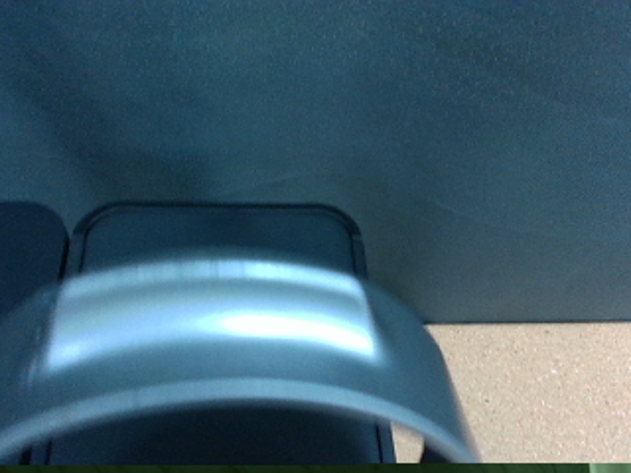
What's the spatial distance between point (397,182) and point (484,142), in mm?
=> Straight line: 74 mm.
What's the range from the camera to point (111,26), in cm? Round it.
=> Roughly 30 cm from the viewpoint.
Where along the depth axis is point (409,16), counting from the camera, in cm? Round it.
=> I'd estimate 31 cm.
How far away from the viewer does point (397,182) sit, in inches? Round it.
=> Roughly 17 in from the viewpoint.
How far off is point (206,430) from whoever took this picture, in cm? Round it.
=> Estimated at 21 cm.
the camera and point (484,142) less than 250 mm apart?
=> nope
